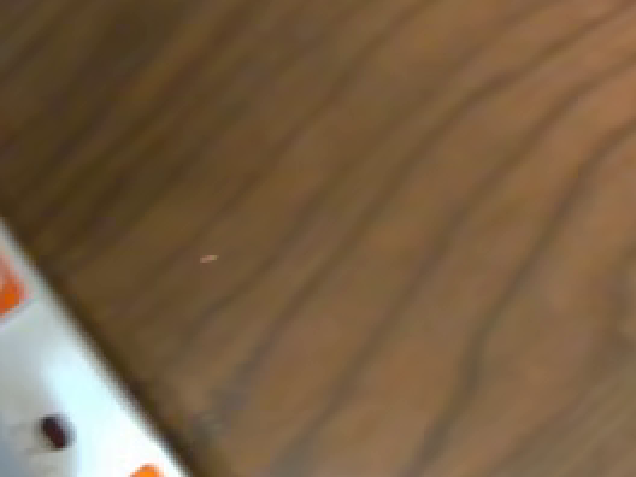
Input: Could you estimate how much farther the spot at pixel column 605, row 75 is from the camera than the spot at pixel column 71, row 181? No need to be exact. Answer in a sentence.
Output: Relative to the camera, the spot at pixel column 605, row 75 is deeper than the spot at pixel column 71, row 181 by 3 cm.
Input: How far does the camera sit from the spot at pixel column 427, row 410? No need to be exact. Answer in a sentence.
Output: The spot at pixel column 427, row 410 lies at roughly 18 cm from the camera.
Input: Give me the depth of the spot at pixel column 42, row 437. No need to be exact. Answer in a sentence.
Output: Along the camera's viewing axis, the spot at pixel column 42, row 437 is 14 cm out.
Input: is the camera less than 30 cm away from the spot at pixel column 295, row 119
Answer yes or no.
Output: Yes.
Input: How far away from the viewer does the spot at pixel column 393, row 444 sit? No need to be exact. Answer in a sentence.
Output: Seen from the camera, the spot at pixel column 393, row 444 lies at a depth of 17 cm.
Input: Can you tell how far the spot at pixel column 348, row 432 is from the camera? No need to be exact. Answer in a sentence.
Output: The depth at the spot at pixel column 348, row 432 is 17 cm.
